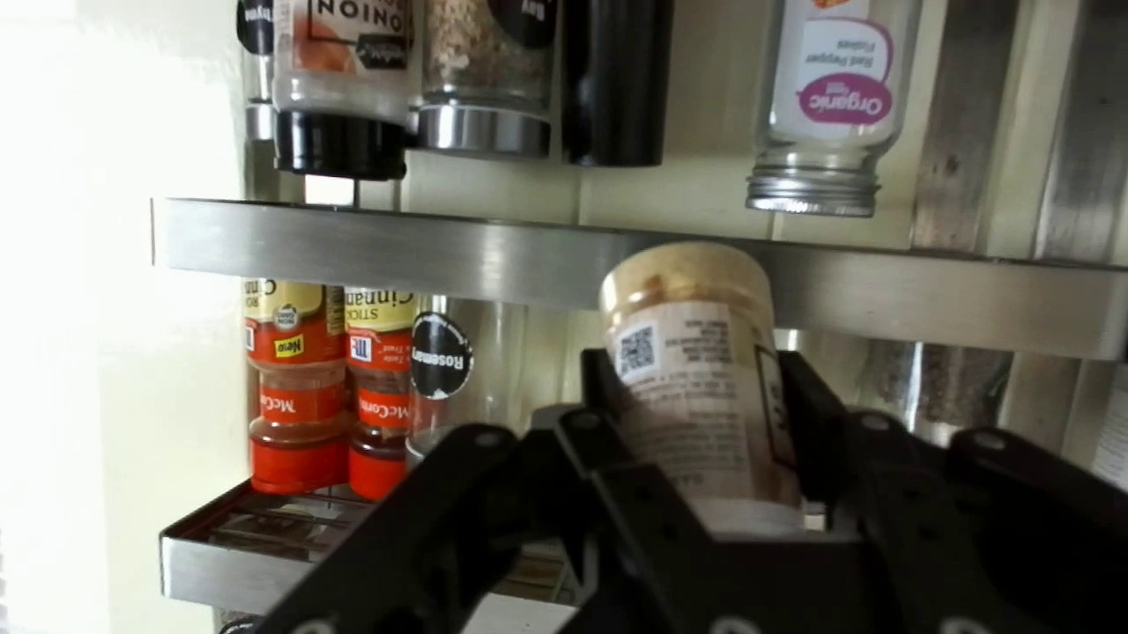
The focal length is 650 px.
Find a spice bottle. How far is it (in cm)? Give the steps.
Pixel: (705, 410)
Endpoints: (620, 404), (780, 380)
Span in pixels = sqrt((780 - 620)^2 + (404 - 380)^2) = 162 px
Physical span: about 3.7 cm
Depth = focal length * physical span / span in pixels = 650 * 3.7 / 162 = 14.8 cm
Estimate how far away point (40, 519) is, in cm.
34.4
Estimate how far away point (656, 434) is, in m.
0.141
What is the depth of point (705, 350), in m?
0.144
